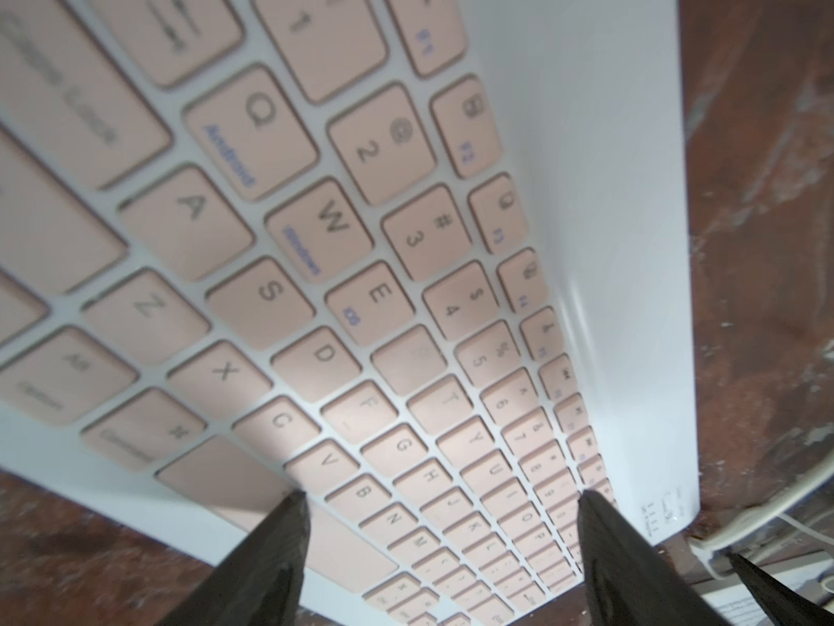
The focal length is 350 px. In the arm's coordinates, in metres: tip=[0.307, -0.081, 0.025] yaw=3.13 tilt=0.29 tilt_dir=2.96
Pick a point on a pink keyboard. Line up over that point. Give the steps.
Pink keyboard: pixel (322, 271)
Going straight down, the gripper lands at: (432, 475)
Offset right in the image ≈ -0.021 m
Offset up in the image ≈ 0.064 m
Image right, in the arm's axes = (cos(yaw), sin(yaw)) = (cos(3.13), sin(3.13)) = (-1.000, 0.012)
Image up, in the arm's axes = (-sin(yaw), cos(yaw)) = (-0.012, -1.000)
Move = offset right * image right + offset up * image up = -0.021 * (-1.000, 0.012) + 0.064 * (-0.012, -1.000) = (0.020, -0.064) m
New position = tip + move = (0.307, -0.081) + (0.020, -0.064) = (0.327, -0.145) m
Distance to move = sqrt(0.020^2 + (-0.064)^2) = 0.067 m
Lined up before the move (within 0.02 m)? 0.067 >= 0.02, so no
